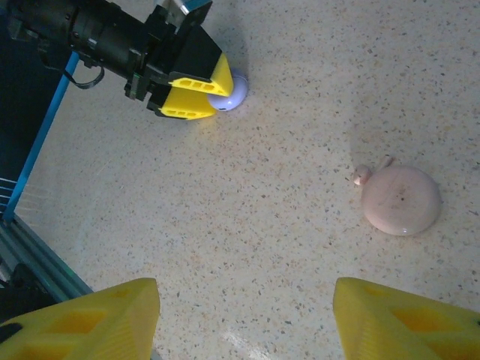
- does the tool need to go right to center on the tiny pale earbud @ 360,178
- yes
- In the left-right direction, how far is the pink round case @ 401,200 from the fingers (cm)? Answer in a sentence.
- The arm's lateral step to align the jaws with the pink round case @ 401,200 is 11 cm to the right.
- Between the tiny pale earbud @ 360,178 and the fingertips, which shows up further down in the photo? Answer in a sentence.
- The fingertips are further down in the photo.
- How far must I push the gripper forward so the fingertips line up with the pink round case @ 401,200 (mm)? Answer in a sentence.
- Depth-wise, along the approach, the pink round case @ 401,200 lies in front of the fingers by 103 mm.
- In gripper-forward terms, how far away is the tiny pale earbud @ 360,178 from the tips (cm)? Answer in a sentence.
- The gripper's remaining advance to be level with the tiny pale earbud @ 360,178 is 13 cm.
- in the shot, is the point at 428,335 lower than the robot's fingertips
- Yes.
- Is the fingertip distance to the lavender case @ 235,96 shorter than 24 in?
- yes
